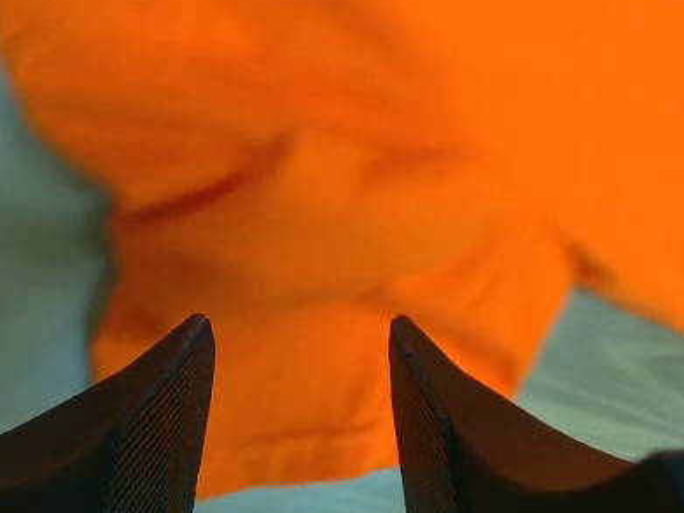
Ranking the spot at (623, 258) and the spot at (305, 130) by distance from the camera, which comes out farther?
spot at (623, 258)
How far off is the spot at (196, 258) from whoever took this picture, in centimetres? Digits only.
19.5
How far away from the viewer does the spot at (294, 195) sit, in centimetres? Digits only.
19.5
